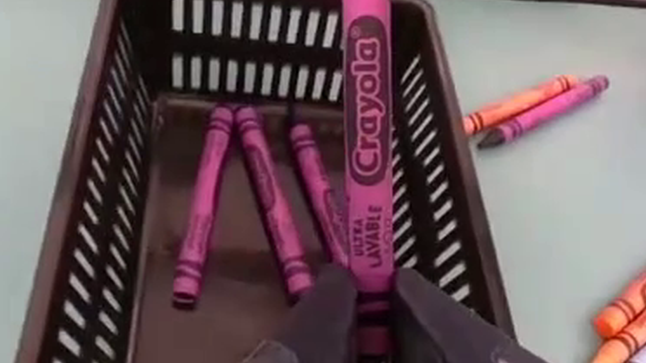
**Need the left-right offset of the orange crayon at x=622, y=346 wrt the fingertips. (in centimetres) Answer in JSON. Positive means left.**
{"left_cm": -9.7}

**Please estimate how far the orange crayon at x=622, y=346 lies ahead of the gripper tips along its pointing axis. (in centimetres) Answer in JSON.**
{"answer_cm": 7.3}

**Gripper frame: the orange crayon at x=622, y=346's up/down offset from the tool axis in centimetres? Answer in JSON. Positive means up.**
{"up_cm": -6.2}

